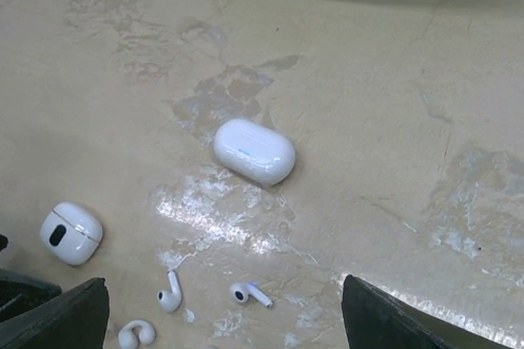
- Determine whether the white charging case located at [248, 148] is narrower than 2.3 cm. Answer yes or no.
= no
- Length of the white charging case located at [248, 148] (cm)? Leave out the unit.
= 6.6
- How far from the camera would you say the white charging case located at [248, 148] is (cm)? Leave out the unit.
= 30.7
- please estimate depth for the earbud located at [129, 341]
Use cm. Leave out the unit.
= 30.6
